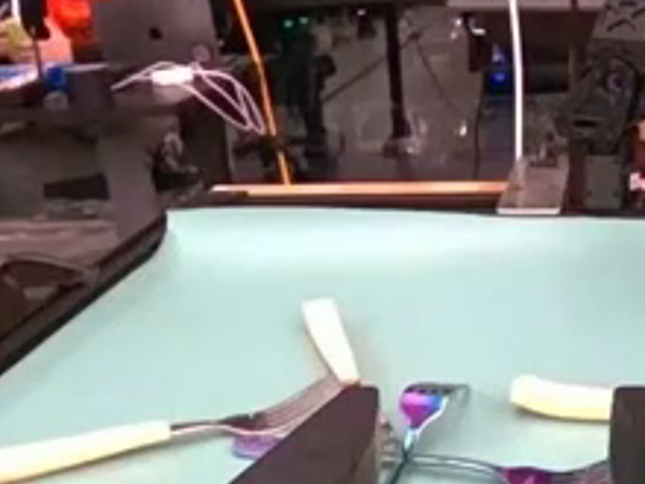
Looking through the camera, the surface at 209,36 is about 97.9 in away.
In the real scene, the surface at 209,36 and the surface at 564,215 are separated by 73.2 in, point to point.
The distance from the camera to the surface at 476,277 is 26.3 in.
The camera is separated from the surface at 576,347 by 21.7 in.
